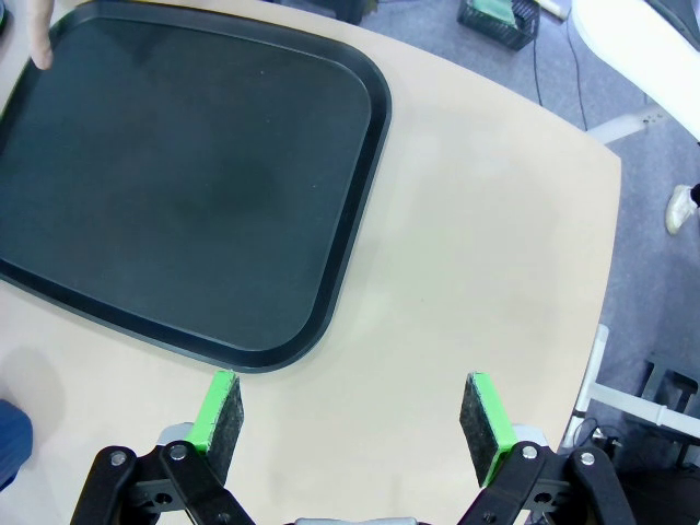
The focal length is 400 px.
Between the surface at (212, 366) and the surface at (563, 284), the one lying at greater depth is the surface at (563, 284).
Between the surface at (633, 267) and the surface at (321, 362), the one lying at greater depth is the surface at (633, 267).
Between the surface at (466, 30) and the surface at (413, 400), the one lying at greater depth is the surface at (466, 30).
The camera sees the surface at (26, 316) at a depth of 25.6 cm.
